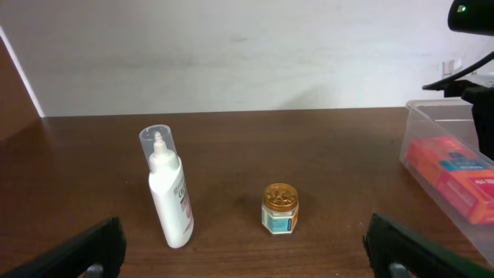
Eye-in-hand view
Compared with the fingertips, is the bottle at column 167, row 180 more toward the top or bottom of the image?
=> Top.
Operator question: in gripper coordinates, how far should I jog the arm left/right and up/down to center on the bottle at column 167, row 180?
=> 7.7 centimetres left and 6.9 centimetres down.
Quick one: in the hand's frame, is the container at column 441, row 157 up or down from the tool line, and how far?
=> 8.9 centimetres down.
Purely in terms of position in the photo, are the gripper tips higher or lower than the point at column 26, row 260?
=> Higher.
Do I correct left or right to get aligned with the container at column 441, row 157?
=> Right.
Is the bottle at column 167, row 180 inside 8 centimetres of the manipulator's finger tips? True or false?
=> False.
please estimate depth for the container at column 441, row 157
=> Roughly 31.8 centimetres.
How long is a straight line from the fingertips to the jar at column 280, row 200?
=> Roughly 19.5 centimetres.
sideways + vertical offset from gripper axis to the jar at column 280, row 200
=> 3.7 centimetres right and 11.4 centimetres down.
